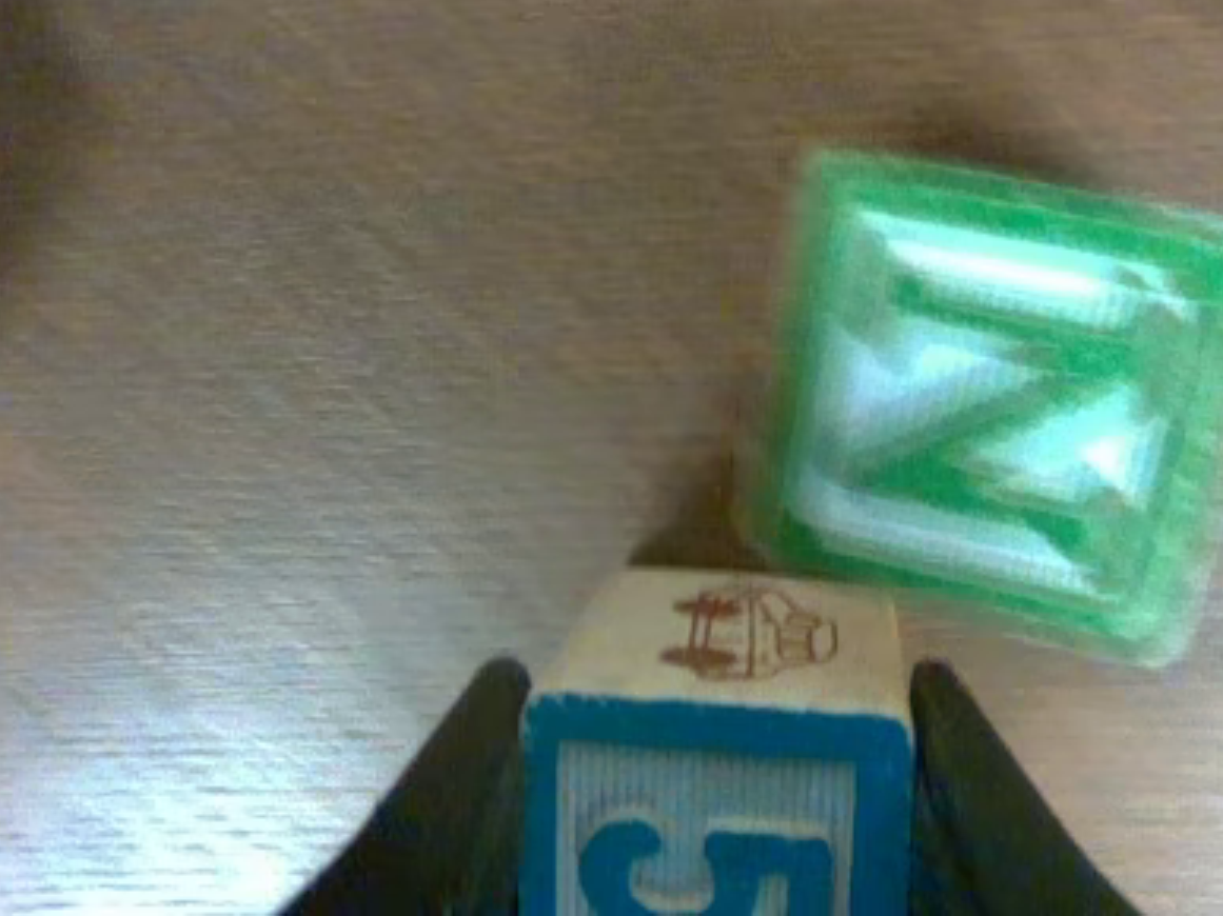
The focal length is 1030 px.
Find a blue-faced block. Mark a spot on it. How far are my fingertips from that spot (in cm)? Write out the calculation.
Where the fingertips would meet: pixel (709, 720), depth ≈ 9.5 cm
Blue-faced block: pixel (715, 715), depth ≈ 7.0 cm
Forward = object depth - fingertip depth = 7.0 - 9.5 = -2.5 cm
Right of the fingertips ≈ 0.0 cm
Down from the fingertips ≈ -0.9 cm
Distance = √(forward² + right² + down²) = √((-2.5)² + 0.0² + (-0.9)²) = 2.7 cm
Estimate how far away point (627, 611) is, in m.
0.086
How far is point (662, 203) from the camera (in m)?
0.106
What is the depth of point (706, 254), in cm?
10.5
